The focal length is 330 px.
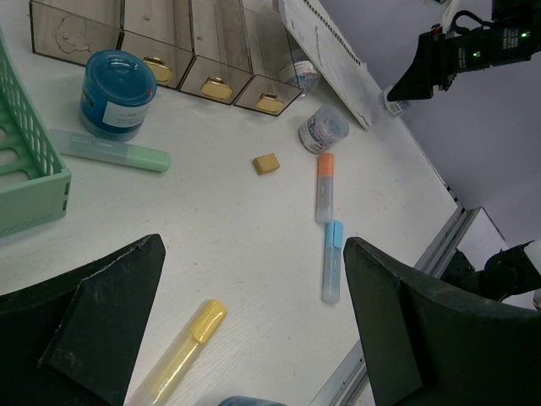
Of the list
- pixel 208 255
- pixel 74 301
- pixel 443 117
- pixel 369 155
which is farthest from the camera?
pixel 443 117

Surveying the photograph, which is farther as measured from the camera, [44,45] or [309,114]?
[309,114]

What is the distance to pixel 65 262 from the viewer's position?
0.29 meters

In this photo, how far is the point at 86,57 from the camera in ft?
1.19

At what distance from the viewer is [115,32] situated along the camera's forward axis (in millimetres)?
338

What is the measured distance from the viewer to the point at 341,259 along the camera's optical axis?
0.47 meters

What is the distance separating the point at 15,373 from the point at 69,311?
0.02 meters

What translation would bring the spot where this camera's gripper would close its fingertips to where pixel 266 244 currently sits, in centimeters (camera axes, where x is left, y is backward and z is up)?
(-0.8, -26.7, -3.2)

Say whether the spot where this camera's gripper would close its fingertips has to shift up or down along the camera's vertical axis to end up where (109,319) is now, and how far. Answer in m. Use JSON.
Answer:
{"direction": "down", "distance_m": 0.018}

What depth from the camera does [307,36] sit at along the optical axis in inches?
21.39

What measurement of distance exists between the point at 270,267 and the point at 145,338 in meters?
0.16

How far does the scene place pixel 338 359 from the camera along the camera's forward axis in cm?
40.8

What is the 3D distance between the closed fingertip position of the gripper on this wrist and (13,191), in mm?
178

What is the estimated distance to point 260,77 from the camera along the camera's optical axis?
0.43 metres

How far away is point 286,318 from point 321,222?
0.15 metres

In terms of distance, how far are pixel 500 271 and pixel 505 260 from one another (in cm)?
2.0

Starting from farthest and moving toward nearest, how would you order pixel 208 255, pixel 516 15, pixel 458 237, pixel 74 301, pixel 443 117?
pixel 443 117
pixel 458 237
pixel 516 15
pixel 208 255
pixel 74 301

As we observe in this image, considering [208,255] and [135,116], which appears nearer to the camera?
[135,116]

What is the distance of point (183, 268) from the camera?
34.9 centimetres

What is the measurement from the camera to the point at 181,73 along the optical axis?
403 mm

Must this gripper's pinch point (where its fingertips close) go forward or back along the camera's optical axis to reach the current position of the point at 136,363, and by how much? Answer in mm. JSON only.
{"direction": "forward", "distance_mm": 145}

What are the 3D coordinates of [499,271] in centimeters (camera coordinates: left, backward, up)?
(-35.4, -49.4, -9.8)

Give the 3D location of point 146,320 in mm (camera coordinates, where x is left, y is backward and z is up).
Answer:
(47, -133, -46)

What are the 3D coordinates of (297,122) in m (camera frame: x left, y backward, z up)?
(-0.055, -0.537, 0.136)

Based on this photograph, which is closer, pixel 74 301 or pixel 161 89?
pixel 74 301

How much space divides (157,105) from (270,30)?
26.3 cm

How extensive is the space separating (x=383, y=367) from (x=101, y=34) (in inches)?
15.19
